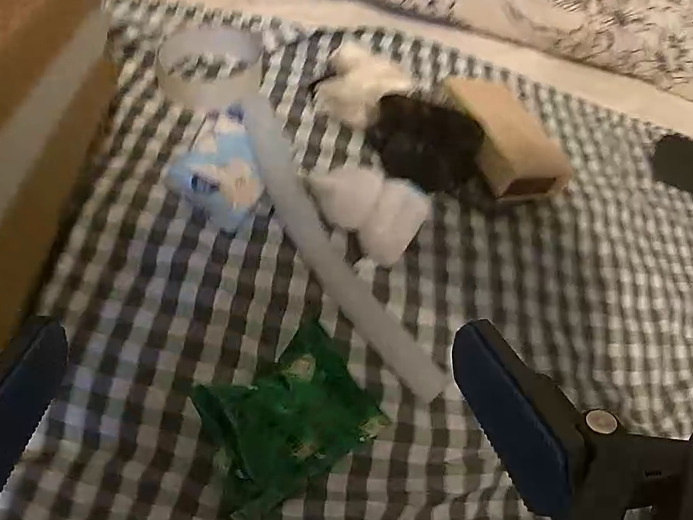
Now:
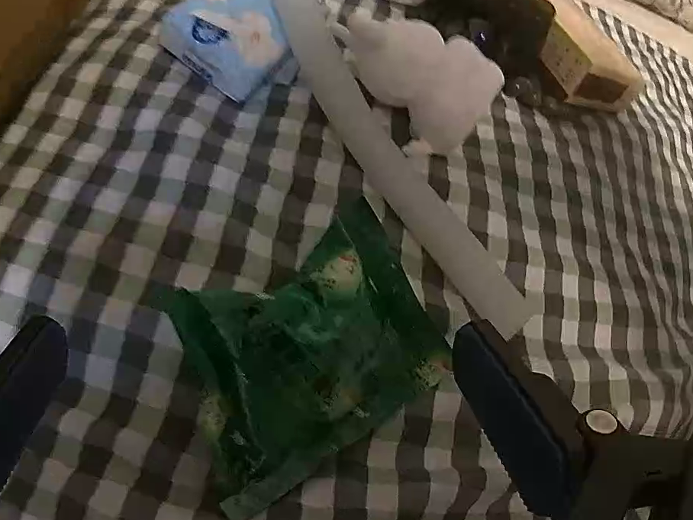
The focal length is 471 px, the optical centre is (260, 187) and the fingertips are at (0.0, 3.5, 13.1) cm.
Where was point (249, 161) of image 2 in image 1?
[240, 283]
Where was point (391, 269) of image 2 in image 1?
[337, 363]
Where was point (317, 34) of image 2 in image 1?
[286, 180]
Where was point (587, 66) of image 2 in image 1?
[513, 174]
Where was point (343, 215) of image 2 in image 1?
[305, 327]
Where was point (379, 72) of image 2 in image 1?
[333, 210]
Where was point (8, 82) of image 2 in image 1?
[55, 221]
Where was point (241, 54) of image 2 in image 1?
[230, 199]
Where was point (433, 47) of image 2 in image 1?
[374, 190]
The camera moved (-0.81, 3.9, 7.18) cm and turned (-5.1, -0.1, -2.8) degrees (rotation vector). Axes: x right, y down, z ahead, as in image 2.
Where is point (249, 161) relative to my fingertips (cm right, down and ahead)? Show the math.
In image 1: (240, 283)
Lens distortion: small
Corrected for the turn = (240, 283) rotated by (5.1, 0.1, 2.8) degrees = (238, 239)
Shift in y = 239 - 161 = 78 px
Pixels from centre = 239 - 187 = 52 px
Depth = (focal length * move down - pixels from centre * move ahead) / shift = (471 * 3.9 - 52 * 7.18) / 78 = (1836.9 - 373.36) / 78 = 1463.54 / 78 = 18.8 cm
Right of the camera = (x - centre x) * depth / focal length = (249 - 260) * 18.8 / 471 = -0.4 cm
Down from the camera = (y - centre y) * depth / focal length = (161 - 187) * 18.8 / 471 = -1.0 cm
Offset = (right, down, depth) - fingertips = (-0.4, -1.0, 18.8) - (0.0, 3.5, 13.1) = (-0.4, -4.5, 5.7) cm
Between the fingers? no
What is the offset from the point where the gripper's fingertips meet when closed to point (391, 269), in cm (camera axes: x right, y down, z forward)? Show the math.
In image 1: (337, 363)
Lens distortion: small
Corrected for the turn = (337, 363) rotated by (5.1, 0.1, 2.8) degrees = (328, 320)
Shift in x = 328 - 391 = -63 px
Pixels from centre = 328 - 260 = 68 px
Depth = (focal length * move right - pixels from centre * move ahead) / shift = (471 * (-0.81) - 68 * 7.18) / (-63) = (-381.51 - 488.24) / (-63) = -869.75 / (-63) = 13.8 cm
Right of the camera ~ 4.0 cm
Down from the camera ~ 2.5 cm
Offset = (right, down, depth) - fingertips = (4.0, 2.5, 13.8) - (0.0, 3.5, 13.1) = (4.0, -1.0, 0.7) cm
Between the fingers? maybe
